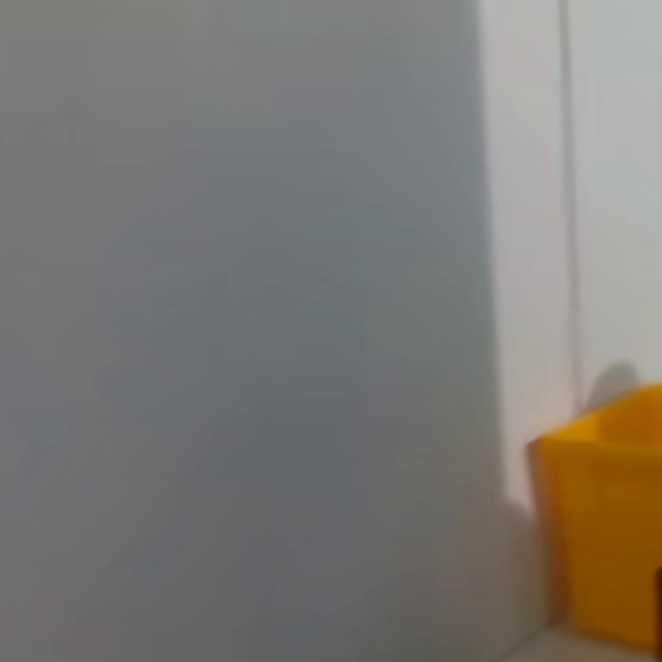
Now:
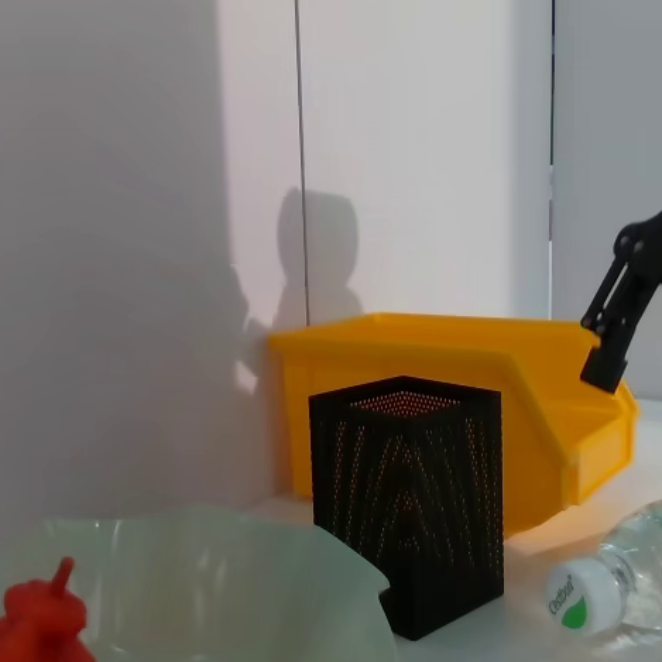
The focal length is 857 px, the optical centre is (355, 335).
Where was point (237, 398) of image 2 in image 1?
[499, 516]
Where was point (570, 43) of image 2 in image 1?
out of view
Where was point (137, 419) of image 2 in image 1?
[398, 564]
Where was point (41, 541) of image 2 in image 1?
out of view
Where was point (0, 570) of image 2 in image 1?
out of view
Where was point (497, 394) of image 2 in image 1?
out of view
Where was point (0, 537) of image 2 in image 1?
out of view
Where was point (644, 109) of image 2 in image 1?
out of view
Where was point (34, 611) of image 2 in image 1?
out of view
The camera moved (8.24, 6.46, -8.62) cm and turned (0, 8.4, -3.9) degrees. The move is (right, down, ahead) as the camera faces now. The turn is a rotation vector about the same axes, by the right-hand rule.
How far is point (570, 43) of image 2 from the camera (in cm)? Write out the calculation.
Same point in image 1: out of view, so can't triangulate
Depth by eye ~ 93.8 cm
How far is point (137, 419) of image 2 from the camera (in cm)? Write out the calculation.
Same point in image 1: (398, 564)
Lens distortion: small
Corrected for the turn = (398, 564) rotated by (0, -8.4, 3.9) degrees = (256, 563)
Shift in y = 563 - 419 = 144 px
Pixels from centre = 563 - 335 = 228 px
Depth = (focal length * move down - pixels from centre * move ahead) / shift = (857 * 6.46 - 228 * (-8.62)) / 144 = (5536.22 - (-1965.36)) / 144 = 7501.58 / 144 = 52.1 cm
